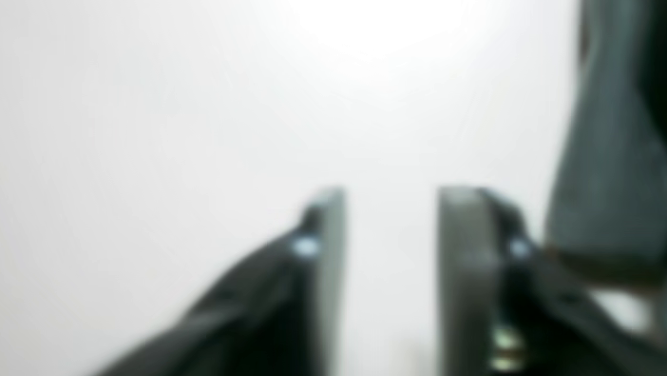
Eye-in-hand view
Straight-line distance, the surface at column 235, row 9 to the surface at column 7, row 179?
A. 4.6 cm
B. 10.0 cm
B
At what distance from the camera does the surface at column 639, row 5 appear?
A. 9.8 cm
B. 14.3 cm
B
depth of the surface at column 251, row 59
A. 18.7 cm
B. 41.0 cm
A
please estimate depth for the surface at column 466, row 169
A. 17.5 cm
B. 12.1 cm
A
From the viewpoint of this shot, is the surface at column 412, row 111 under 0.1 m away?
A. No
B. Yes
A
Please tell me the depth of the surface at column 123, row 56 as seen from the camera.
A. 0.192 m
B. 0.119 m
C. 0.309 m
A
